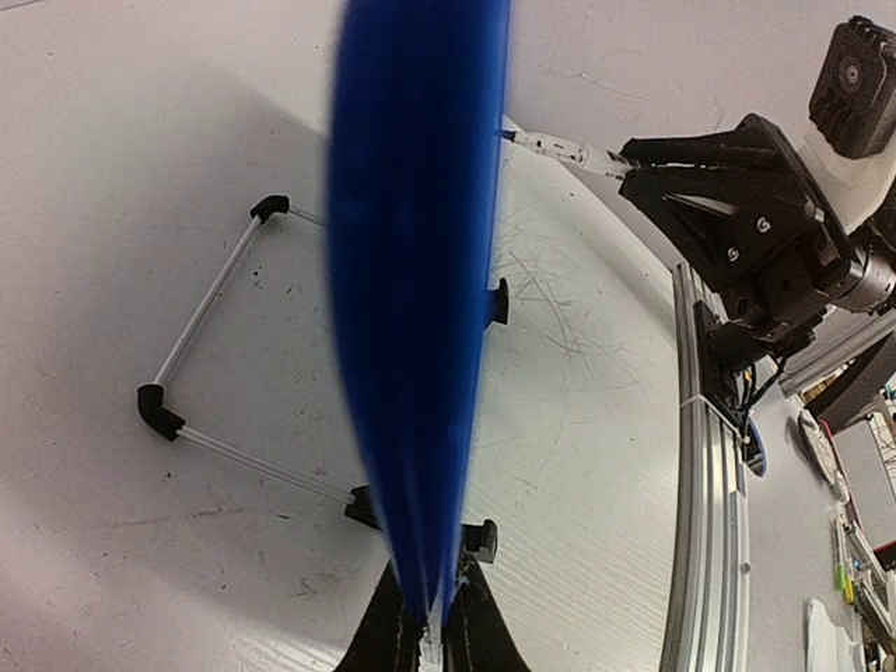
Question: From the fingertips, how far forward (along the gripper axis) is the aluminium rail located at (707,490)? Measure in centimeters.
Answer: 20.0 cm

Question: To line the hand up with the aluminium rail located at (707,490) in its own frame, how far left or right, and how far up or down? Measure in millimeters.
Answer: 239 mm right; 197 mm down

